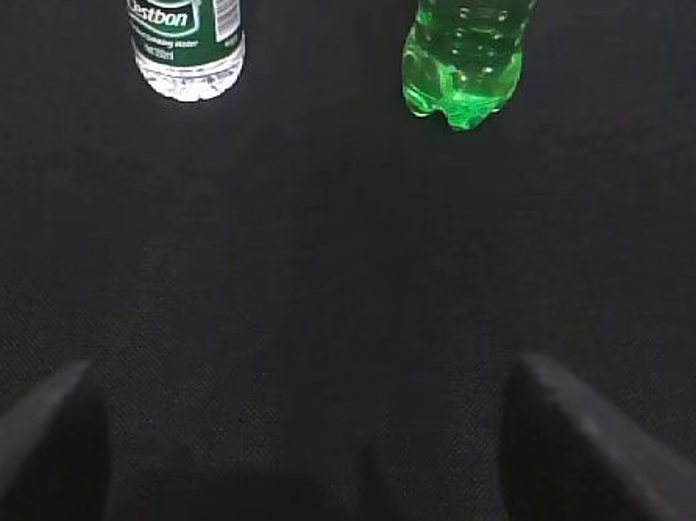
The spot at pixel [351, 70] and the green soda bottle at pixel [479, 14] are 10 cm apart.
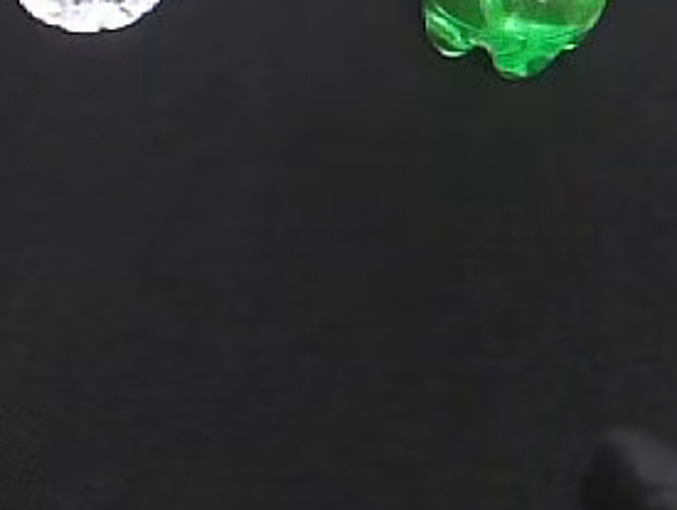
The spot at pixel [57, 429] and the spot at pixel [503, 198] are 13 cm apart.
